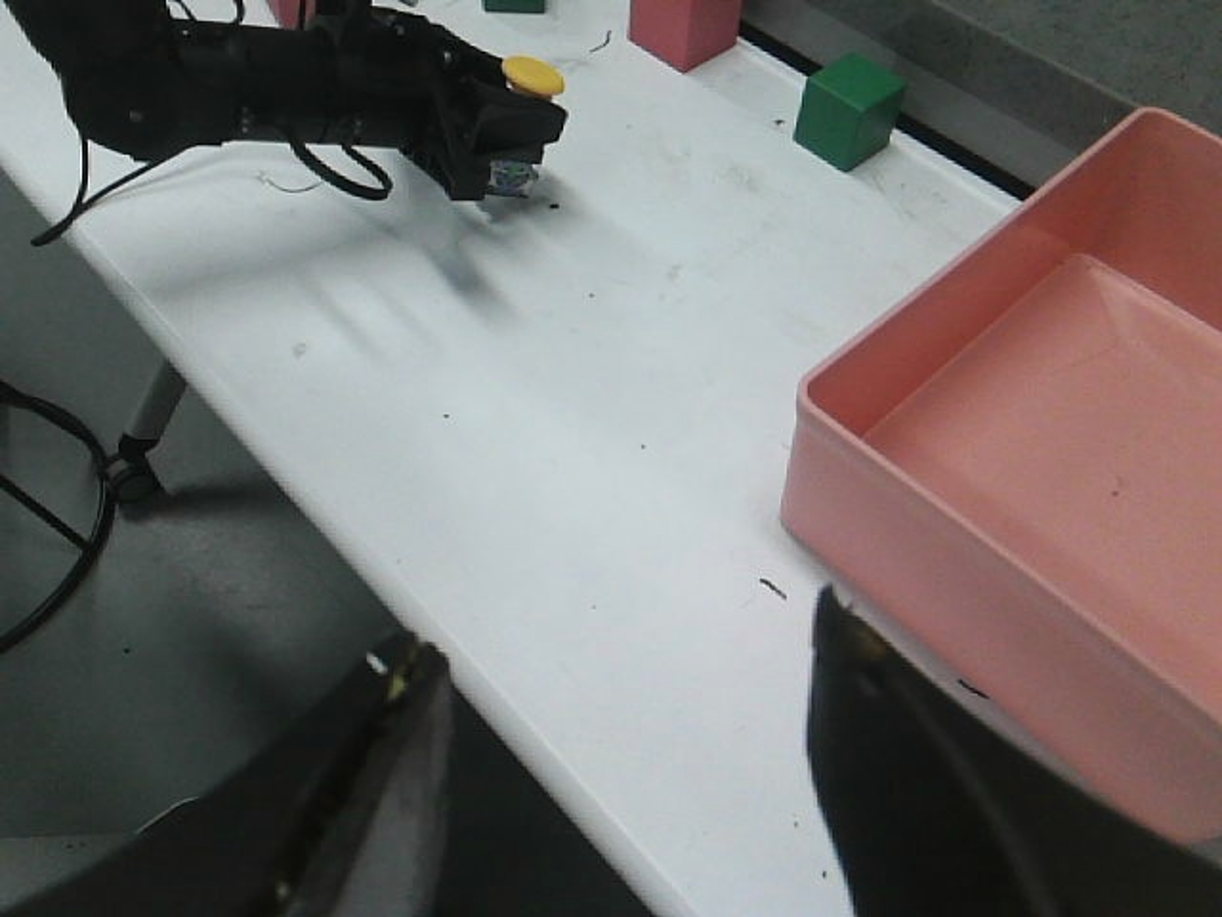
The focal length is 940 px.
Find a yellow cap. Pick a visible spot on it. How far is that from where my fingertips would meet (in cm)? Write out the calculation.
Where the fingertips would meet: at (629, 694), depth ≈ 11.7 cm
Yellow cap: at (527, 75), depth ≈ 53.9 cm
Ahead = object depth - fingertip depth = 53.9 - 11.7 = 42.2 cm
Right of the fingertips ≈ -4.7 cm
Down from the fingertips ≈ -23.8 cm
Straight-line distance = sqrt(ahead^2 + right^2 + down^2) = sqrt(42.2^2 + (-4.7)^2 + (-23.8)^2) = 48.7 cm
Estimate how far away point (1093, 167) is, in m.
0.509
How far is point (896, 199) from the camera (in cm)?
62.6
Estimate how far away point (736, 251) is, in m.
0.595
